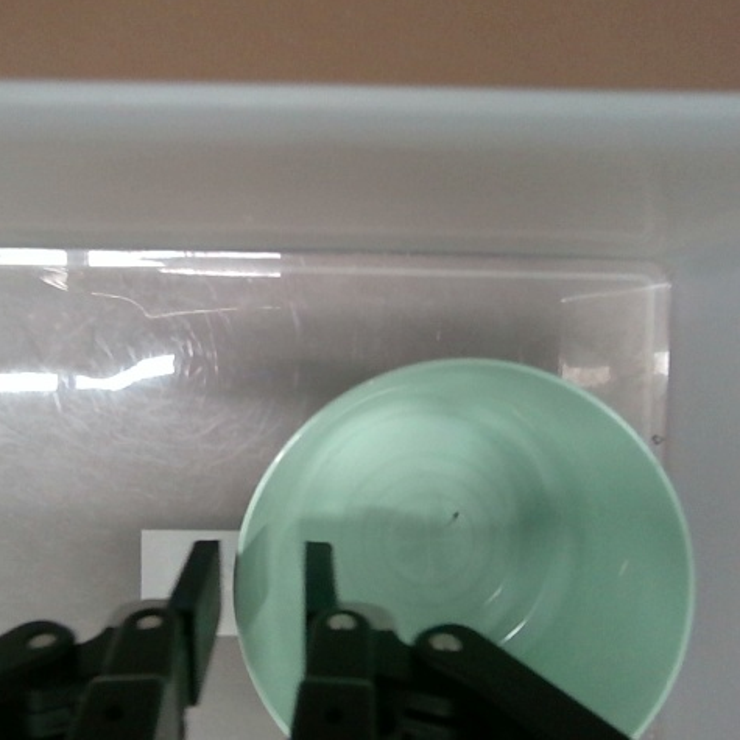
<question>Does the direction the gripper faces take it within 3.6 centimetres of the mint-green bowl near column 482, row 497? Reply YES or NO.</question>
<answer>NO.</answer>
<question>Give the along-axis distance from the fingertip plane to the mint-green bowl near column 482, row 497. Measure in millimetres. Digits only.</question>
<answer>38</answer>
